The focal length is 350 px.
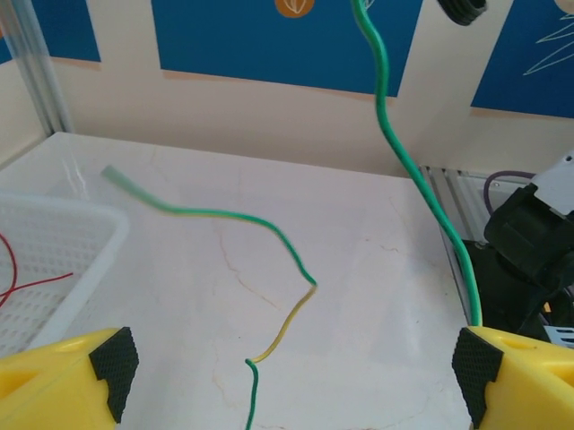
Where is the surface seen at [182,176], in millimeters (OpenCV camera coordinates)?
(-175, -63, 587)

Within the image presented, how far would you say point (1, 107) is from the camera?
0.59 meters

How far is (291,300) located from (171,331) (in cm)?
13.5

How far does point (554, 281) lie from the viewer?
1.079 ft

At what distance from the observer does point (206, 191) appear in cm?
56.0

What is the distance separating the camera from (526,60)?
53.7cm

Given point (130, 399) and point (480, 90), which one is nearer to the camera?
point (130, 399)

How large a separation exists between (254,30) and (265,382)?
50.9cm

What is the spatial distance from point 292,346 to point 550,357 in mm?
315

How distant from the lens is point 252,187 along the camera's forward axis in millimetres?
576

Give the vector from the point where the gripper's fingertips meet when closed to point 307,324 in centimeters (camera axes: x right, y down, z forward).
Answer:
(2.0, 8.6, 29.2)

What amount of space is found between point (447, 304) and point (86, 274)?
0.38 meters

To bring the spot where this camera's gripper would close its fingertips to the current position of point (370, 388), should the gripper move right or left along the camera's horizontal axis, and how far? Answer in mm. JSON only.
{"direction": "right", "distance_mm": 78}

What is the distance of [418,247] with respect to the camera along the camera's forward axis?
19.39 inches

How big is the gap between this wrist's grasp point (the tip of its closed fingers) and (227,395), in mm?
269

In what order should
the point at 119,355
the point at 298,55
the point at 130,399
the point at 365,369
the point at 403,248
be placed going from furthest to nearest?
the point at 298,55 > the point at 403,248 > the point at 365,369 > the point at 130,399 > the point at 119,355

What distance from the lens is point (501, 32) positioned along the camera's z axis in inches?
20.42

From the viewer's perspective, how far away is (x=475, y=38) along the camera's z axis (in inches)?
20.75

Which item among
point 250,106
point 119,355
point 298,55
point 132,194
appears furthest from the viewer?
point 250,106

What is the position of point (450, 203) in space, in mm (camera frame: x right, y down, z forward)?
(270, -18, 581)

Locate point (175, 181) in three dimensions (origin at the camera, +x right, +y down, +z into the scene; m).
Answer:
(-0.183, -0.054, 0.574)

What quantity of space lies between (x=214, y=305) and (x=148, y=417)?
0.408 feet

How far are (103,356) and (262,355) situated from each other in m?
0.29

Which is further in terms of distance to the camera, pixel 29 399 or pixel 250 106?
pixel 250 106

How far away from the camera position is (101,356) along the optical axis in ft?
0.27

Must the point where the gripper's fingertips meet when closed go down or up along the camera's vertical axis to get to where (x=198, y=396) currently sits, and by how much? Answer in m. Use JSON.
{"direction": "down", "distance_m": 0.131}

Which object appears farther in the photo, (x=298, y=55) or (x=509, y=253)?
(x=298, y=55)
